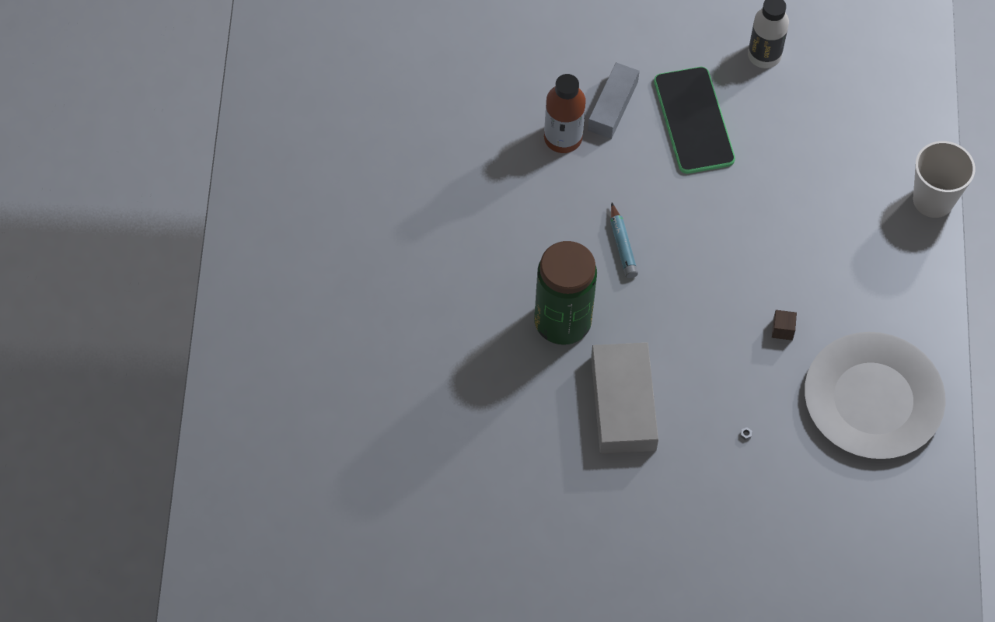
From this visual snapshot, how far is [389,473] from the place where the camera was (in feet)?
9.45

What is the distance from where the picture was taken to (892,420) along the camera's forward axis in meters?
2.92

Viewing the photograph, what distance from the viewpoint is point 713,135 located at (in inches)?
122.23

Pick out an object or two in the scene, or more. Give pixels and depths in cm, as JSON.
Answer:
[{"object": "plate", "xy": [874, 395], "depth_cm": 293.7}, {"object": "cup", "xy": [941, 177], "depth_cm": 307.0}]

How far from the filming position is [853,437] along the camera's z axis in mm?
2903

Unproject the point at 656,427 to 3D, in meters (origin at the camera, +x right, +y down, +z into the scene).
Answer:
(0.192, 0.141, 2.879)

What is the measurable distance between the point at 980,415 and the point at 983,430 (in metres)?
0.03

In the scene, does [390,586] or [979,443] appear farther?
[979,443]

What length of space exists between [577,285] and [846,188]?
0.45 metres

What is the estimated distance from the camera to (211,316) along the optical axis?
2.98m

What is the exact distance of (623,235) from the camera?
9.916ft

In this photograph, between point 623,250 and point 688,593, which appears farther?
point 623,250

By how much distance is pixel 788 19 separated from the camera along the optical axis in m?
3.11

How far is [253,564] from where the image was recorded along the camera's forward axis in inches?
111.17

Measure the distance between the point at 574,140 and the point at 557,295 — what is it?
0.30 metres

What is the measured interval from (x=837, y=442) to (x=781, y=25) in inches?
22.34

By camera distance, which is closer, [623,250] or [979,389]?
[623,250]

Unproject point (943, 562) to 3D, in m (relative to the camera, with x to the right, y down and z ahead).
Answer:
(0.532, 0.300, 2.840)
